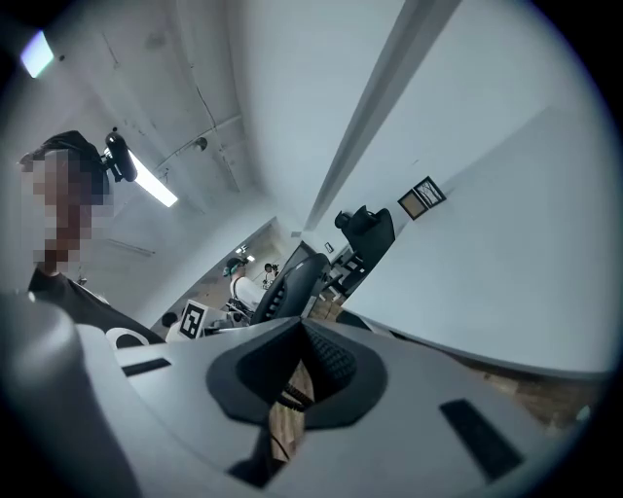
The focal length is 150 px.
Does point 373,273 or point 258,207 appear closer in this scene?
point 373,273

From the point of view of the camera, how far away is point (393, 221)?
1.241 m

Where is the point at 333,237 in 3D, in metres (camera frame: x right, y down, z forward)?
(0.391, -0.157, 2.415)

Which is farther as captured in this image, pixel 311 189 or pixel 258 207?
pixel 258 207

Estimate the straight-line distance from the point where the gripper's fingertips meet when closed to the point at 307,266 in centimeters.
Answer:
8.3

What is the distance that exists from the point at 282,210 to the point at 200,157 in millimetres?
1792

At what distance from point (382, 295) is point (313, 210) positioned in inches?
69.43

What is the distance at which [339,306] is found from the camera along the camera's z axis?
2.363 m

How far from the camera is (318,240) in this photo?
9.531 ft

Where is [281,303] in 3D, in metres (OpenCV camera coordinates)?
(-0.037, 0.075, 0.187)

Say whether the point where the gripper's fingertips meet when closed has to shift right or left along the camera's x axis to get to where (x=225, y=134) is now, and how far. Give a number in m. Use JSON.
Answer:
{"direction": "left", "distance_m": 1.191}

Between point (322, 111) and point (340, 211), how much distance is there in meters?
1.049

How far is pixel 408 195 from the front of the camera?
0.694 m

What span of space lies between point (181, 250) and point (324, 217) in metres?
2.917

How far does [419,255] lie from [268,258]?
3.807 m

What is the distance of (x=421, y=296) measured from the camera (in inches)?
12.67

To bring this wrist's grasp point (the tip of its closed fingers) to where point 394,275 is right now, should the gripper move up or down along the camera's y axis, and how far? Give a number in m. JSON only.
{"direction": "down", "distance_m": 0.054}

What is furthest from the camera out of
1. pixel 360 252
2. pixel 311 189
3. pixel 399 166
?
pixel 311 189

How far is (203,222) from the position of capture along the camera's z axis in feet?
8.830

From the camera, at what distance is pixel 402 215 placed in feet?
3.719

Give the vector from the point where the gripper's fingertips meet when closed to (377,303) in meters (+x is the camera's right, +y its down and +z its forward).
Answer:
(0.235, 0.139, 0.348)

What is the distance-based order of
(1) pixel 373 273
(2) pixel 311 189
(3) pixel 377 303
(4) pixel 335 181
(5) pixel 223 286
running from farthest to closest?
(5) pixel 223 286 → (2) pixel 311 189 → (4) pixel 335 181 → (1) pixel 373 273 → (3) pixel 377 303

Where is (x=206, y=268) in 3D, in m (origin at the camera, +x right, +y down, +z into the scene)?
(-1.980, 0.418, 2.487)

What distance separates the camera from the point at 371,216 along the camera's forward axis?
974 mm

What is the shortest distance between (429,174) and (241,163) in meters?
2.806

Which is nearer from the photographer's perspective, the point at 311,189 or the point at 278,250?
the point at 311,189

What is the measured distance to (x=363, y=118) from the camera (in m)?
0.789
